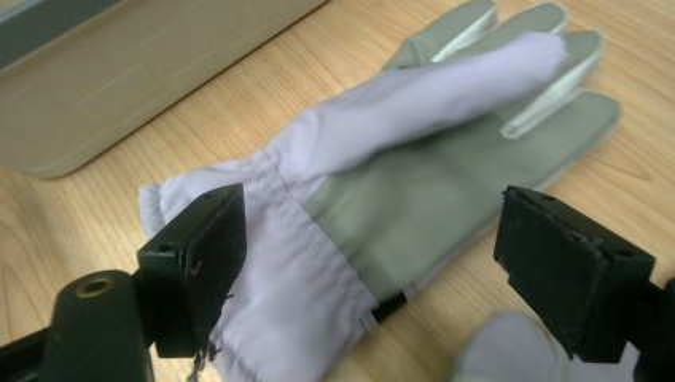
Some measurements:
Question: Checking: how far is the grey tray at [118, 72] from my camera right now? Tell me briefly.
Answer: The grey tray at [118, 72] lies at roughly 18.1 cm from the camera.

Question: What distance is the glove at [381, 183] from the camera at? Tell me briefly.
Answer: The glove at [381, 183] appears at a camera distance of 15.6 cm.

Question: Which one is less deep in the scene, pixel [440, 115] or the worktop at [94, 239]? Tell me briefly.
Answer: Looking at pixel [440, 115] and the worktop at [94, 239], the camera sits closer to pixel [440, 115].

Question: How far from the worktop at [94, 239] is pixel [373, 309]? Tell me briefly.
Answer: Pixel [373, 309] and the worktop at [94, 239] sit about 15.9 cm from each other.

